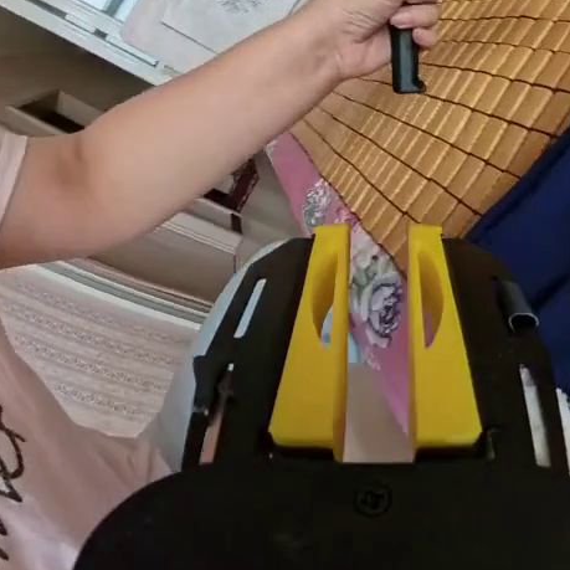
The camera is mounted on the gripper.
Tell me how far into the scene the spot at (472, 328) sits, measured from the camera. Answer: 7.3 cm
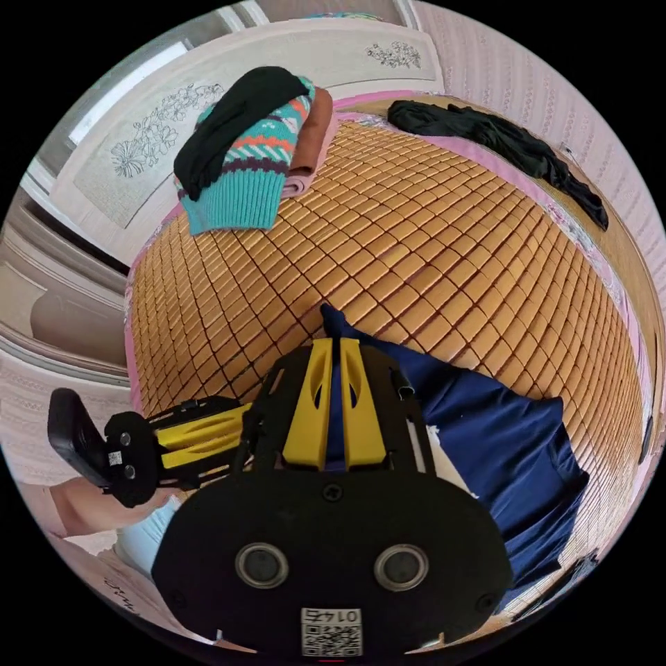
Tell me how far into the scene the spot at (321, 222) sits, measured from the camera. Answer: 23.2 cm
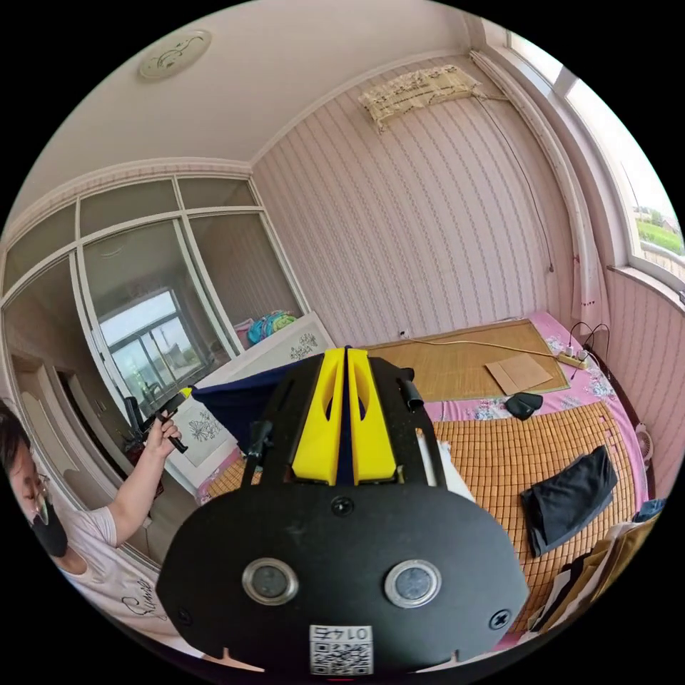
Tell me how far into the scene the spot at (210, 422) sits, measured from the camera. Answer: 105.9 cm
